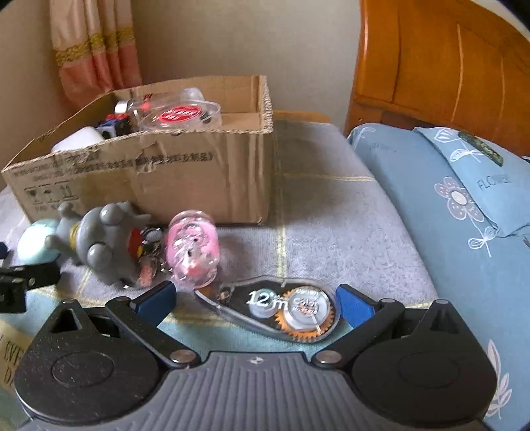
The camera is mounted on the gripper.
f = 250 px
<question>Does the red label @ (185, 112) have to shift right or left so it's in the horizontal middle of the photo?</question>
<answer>right</answer>
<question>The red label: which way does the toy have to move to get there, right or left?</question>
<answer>right</answer>
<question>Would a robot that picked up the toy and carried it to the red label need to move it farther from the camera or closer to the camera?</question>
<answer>farther</answer>
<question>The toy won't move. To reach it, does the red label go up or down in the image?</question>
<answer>down</answer>
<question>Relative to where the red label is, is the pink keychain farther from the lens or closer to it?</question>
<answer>closer</answer>
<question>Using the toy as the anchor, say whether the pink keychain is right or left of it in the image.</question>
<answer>right</answer>
